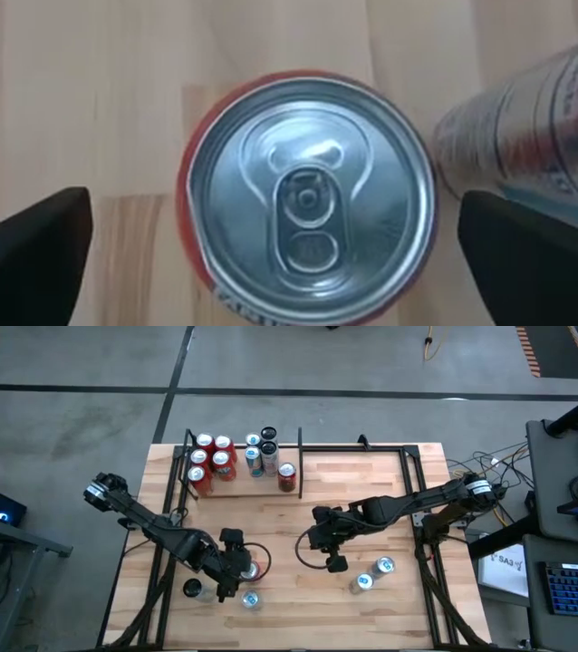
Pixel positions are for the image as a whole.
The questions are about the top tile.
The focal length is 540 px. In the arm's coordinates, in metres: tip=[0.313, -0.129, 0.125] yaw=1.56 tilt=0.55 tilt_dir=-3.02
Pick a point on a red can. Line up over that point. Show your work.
Red can: at (307, 200)
Spot straight below the gripper: (277, 213)
Offset right in the picture ≈ 0.006 m
Offset up in the picture ≈ 0.003 m
Picture right, in the arm's axes = (cos(yaw), sin(yaw)) = (cos(1.56), sin(1.56)) = (0.011, 1.000)
Picture up, in the arm's axes = (-sin(yaw), cos(yaw)) = (-1.000, 0.011)
Move = offset right · picture right + offset up · picture up = 0.006 · (0.011, 1.000) + 0.003 · (-1.000, 0.011) = (-0.003, 0.006) m
New position = tip + move = (0.313, -0.129) + (-0.003, 0.006) = (0.310, -0.123) m
Length of the move = √((-0.003)² + 0.006²) = 0.007 m
Lined up before moving (within 0.02 m)? 0.007 < 0.02, so yes
